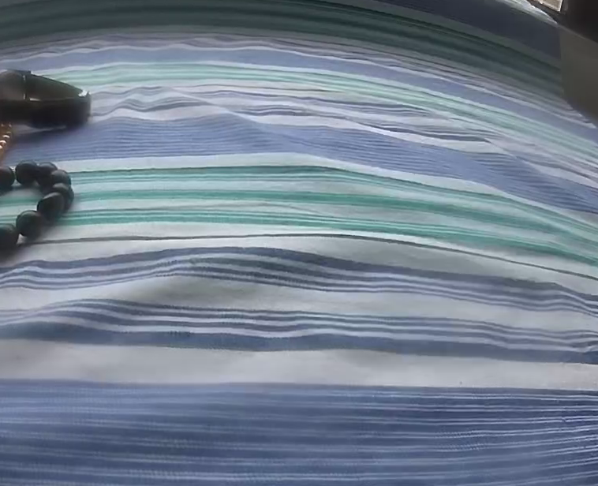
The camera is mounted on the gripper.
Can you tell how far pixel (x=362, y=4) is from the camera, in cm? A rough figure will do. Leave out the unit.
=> 55
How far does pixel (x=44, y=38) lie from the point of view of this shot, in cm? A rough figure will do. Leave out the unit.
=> 47
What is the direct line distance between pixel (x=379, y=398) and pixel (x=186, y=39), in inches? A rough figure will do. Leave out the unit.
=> 17
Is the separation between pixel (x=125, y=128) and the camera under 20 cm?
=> nope
